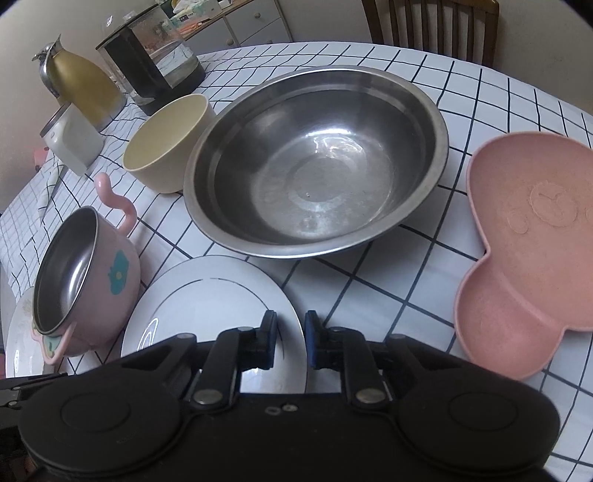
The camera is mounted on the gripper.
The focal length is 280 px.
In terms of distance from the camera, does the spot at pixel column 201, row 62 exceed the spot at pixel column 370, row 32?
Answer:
Nope
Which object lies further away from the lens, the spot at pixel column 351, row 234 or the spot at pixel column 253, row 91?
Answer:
The spot at pixel column 253, row 91
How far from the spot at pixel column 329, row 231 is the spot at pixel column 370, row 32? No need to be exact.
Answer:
About 0.93 m
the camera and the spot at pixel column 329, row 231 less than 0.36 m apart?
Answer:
Yep
